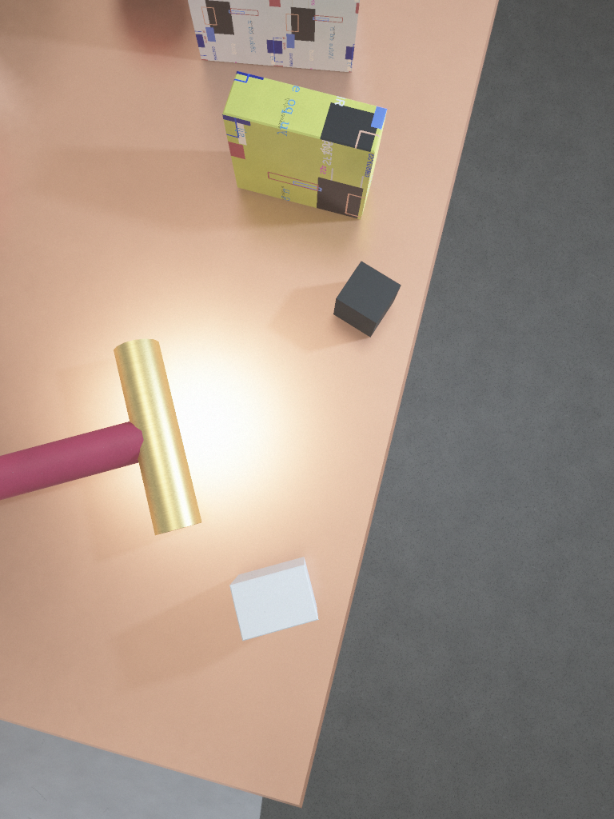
- Now find how far the block at (273, 598) is from the cube at (365, 298).
(A) 7 inches
(B) 14 inches
- A
- Range to the block at (273, 598)?
(A) 11 inches
(B) 6 inches
(C) 3 inches
(D) 20 inches
- A
- how far is the point at (329, 60) from the point at (580, 805) in real life
(A) 109 inches
(B) 55 inches
(C) 77 inches
(D) 39 inches
- B
- What distance separates the cube at (365, 298) from the camera?
(A) 12 inches
(B) 51 inches
(C) 25 inches
- A
- What's the range from the camera to the hammer at (121, 445)?
(A) 8 inches
(B) 12 inches
(C) 19 inches
(D) 5 inches
- B
